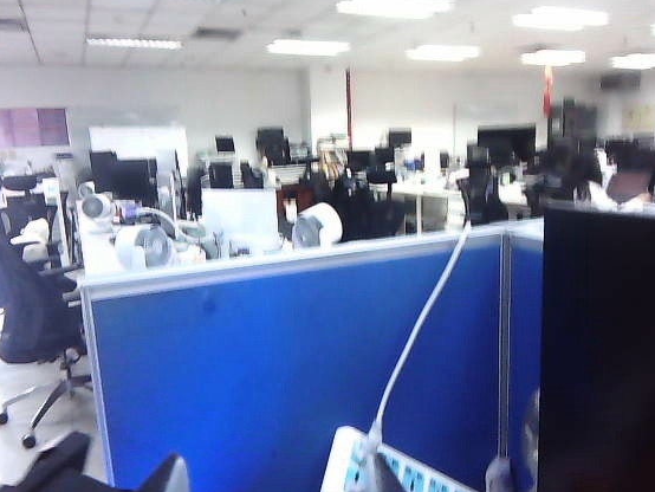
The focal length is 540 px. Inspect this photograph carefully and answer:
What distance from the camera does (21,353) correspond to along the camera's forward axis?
252.7cm

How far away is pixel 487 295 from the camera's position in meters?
0.837

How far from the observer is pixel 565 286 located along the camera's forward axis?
53.2cm

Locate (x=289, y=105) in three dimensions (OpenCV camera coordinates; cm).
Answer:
(-45.3, -165.2, 635.1)

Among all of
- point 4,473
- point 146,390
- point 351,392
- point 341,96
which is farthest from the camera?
point 341,96

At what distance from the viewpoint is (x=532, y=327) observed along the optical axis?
0.811 m

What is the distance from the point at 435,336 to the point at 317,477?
0.263 metres

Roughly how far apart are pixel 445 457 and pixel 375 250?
0.359 metres

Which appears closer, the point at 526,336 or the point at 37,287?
the point at 526,336

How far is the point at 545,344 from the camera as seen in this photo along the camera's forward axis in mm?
570

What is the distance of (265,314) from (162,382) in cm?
14.7

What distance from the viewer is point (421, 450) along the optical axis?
824mm

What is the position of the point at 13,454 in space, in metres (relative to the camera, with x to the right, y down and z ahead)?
(-1.428, 0.950, 2.445)

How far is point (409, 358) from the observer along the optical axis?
792 mm

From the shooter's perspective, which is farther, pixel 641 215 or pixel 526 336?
pixel 526 336

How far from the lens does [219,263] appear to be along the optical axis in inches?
26.47

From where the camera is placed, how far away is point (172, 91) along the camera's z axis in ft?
20.221

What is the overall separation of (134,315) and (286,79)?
6.078 meters

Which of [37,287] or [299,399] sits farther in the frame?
[37,287]

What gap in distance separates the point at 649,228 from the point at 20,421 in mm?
3066

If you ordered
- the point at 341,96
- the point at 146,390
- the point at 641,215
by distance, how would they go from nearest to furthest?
1. the point at 641,215
2. the point at 146,390
3. the point at 341,96

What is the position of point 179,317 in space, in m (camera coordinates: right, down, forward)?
(-0.177, 0.086, 0.643)

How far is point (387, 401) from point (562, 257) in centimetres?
36.1
